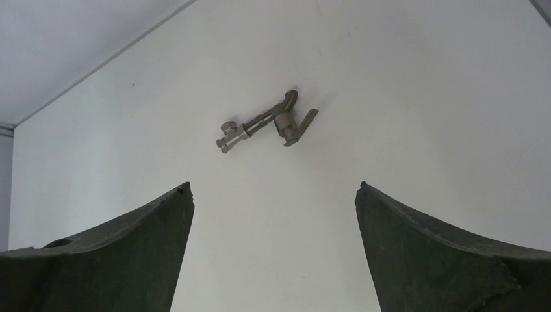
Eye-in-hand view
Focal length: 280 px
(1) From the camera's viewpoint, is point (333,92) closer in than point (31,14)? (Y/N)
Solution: Y.
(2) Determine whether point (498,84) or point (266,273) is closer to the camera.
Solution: Point (498,84).
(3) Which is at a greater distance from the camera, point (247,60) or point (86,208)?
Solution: Point (86,208).
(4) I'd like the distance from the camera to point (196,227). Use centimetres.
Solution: 45.6 cm.
